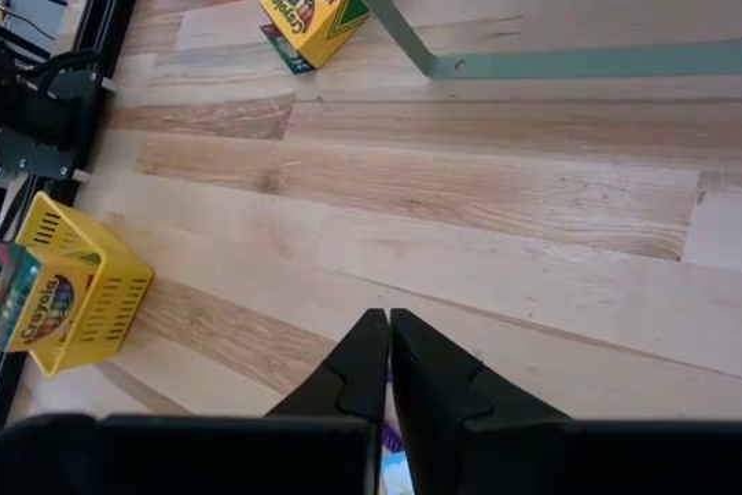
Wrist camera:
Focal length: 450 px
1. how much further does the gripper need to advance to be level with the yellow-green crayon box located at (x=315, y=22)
Looks like 0.258 m.
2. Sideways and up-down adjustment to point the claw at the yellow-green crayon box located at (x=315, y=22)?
0.033 m left and 0.096 m up to line up with the yellow-green crayon box located at (x=315, y=22).
